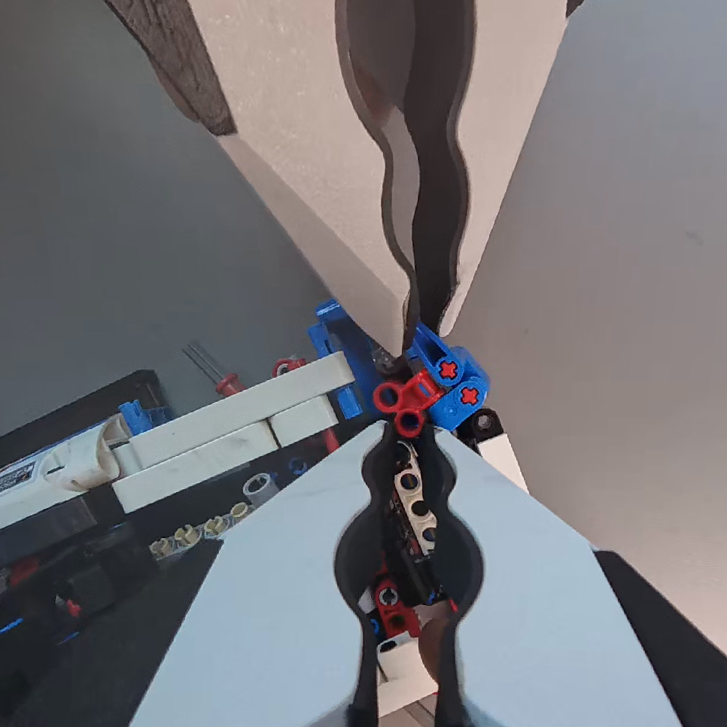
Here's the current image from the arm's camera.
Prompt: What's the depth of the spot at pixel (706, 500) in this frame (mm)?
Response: 166

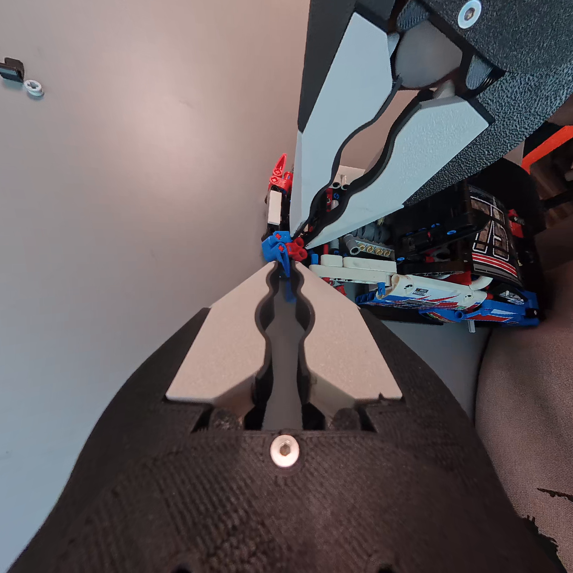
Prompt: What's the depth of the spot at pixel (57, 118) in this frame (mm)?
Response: 147

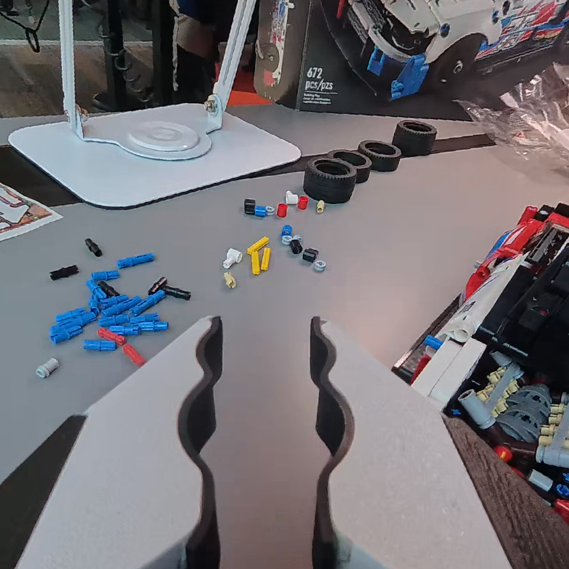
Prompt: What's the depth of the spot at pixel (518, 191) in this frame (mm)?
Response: 498

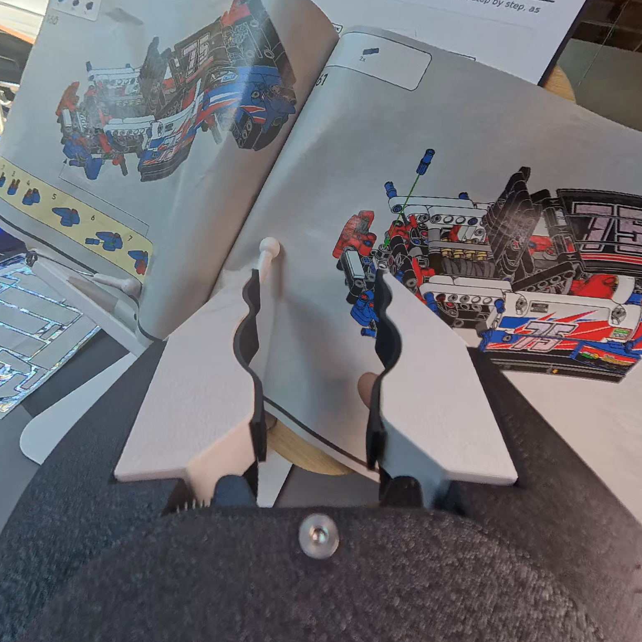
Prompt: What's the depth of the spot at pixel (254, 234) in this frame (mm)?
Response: 174

